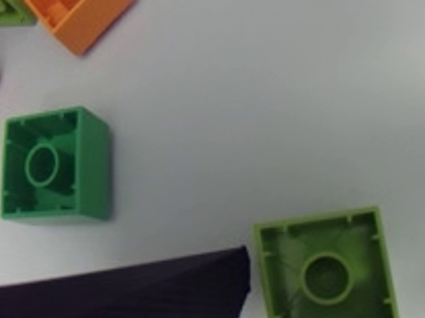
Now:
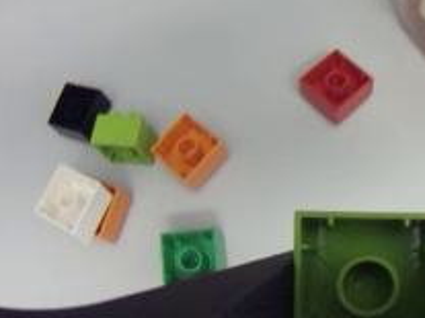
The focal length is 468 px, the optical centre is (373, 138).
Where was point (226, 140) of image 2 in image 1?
out of view
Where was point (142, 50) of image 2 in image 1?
out of view
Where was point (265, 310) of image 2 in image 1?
on the gripper
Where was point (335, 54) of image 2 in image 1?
out of view
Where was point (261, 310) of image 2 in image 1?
on the gripper
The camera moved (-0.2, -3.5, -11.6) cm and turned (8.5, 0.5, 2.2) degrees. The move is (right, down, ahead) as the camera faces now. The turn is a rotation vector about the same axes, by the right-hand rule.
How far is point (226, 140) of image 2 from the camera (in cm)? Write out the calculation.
In image 1: out of view, so can't triangulate
Depth ≈ 27.5 cm
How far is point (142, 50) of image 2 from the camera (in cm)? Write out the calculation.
In image 1: out of view, so can't triangulate
Depth ≈ 29.8 cm
